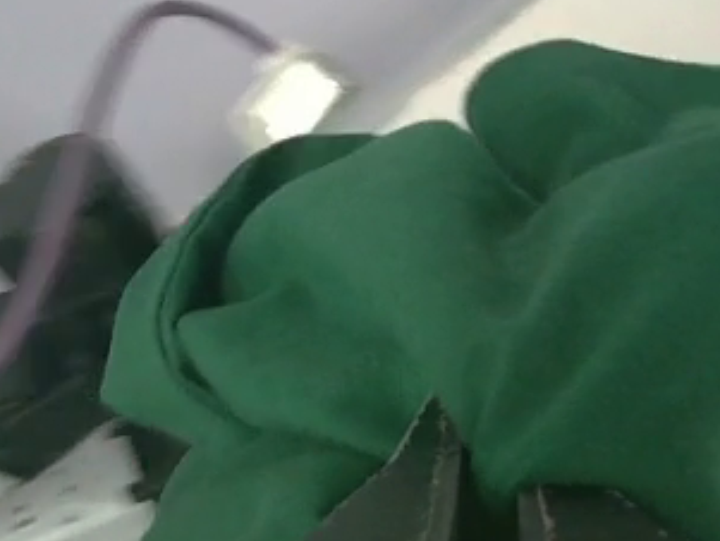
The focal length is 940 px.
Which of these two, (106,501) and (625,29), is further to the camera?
(625,29)

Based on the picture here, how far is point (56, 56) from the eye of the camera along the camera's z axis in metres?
0.736

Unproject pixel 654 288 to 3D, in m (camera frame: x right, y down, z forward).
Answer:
(0.038, 0.002, 0.116)

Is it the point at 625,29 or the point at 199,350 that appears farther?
the point at 625,29

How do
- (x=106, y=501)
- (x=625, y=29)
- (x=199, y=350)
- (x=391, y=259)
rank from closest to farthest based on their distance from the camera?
(x=391, y=259) → (x=199, y=350) → (x=106, y=501) → (x=625, y=29)

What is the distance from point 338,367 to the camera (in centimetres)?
15.3

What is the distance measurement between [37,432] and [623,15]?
0.510 m

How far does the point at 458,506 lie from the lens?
4.08 inches

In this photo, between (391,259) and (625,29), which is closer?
(391,259)

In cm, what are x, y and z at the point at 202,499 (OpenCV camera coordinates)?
(-2.9, 4.3, 18.2)

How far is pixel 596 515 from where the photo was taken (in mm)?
89

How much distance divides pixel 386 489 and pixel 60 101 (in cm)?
71.5

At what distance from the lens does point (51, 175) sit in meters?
0.398

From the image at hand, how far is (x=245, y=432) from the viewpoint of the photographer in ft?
0.563

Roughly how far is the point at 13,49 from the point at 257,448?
62.3 centimetres

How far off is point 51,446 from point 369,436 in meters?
0.356

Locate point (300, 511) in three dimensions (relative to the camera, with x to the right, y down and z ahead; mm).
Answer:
(-10, 41, 163)

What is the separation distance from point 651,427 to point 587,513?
18mm

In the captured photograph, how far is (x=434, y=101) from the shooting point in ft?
2.572

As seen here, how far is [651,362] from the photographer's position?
0.357 ft

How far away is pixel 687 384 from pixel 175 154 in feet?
2.505

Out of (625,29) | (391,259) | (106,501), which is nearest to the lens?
(391,259)

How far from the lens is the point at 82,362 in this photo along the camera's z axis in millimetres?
442
